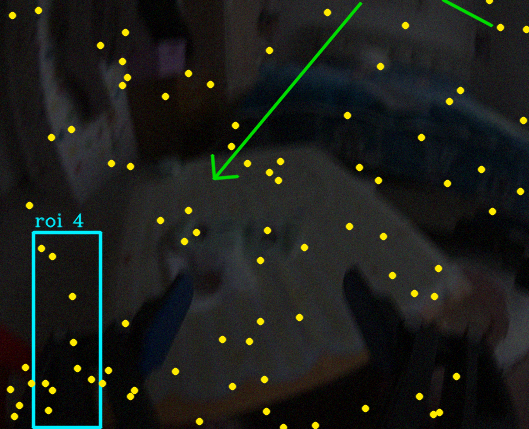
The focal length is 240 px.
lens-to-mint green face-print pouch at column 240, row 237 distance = 29.2 cm.
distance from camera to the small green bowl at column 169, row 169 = 41.8 cm.
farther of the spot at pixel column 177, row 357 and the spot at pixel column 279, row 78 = The spot at pixel column 279, row 78.
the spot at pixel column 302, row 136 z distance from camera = 64.2 cm.
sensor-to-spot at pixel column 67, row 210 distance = 103.6 cm.
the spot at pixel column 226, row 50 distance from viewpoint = 124.5 cm.
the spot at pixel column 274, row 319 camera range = 20.5 cm.
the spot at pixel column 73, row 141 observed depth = 93.6 cm.
